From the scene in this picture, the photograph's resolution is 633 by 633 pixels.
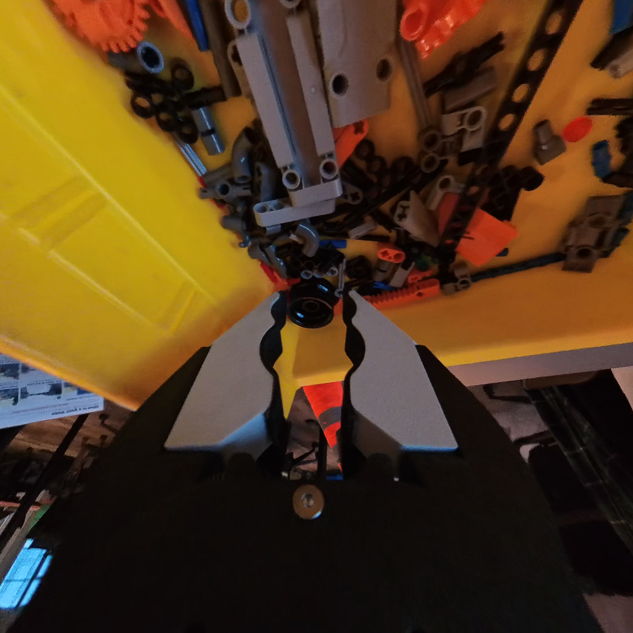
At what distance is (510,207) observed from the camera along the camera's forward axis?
12.6 centimetres

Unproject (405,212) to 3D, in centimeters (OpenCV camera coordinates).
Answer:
(4.0, -4.6, 11.8)

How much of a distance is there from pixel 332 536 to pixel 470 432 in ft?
0.138

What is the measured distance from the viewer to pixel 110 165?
0.091 m

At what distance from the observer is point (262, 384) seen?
0.261 ft

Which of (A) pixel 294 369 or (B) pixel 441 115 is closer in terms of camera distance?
(B) pixel 441 115

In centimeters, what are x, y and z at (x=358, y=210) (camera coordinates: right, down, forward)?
(2.0, -5.2, 13.0)

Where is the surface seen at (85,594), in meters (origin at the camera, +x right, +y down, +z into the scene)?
(-0.035, 0.042, 0.040)

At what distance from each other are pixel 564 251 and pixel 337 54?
146mm

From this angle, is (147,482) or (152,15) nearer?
(147,482)

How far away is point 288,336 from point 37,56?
0.152m

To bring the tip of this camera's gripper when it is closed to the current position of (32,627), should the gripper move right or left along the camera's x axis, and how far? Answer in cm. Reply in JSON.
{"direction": "left", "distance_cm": 4.2}

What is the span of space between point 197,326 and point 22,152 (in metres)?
0.072

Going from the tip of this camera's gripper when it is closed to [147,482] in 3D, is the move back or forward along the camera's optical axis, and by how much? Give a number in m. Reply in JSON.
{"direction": "back", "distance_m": 0.096}

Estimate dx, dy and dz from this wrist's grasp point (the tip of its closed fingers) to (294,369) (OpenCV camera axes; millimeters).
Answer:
(-14, 50, 27)

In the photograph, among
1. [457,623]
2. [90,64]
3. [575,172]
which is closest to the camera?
[457,623]

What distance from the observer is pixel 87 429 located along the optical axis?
3.080 meters

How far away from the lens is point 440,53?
9.2 centimetres

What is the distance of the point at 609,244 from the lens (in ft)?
0.420

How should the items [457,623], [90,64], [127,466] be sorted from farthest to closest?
[90,64]
[127,466]
[457,623]

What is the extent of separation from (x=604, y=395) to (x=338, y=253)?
2.029 ft

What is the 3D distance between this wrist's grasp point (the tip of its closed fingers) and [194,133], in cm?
9.0

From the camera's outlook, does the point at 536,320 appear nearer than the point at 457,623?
No

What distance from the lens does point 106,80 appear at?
0.094 meters

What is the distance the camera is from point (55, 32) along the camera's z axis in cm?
8.2

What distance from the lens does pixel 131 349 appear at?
9.0cm
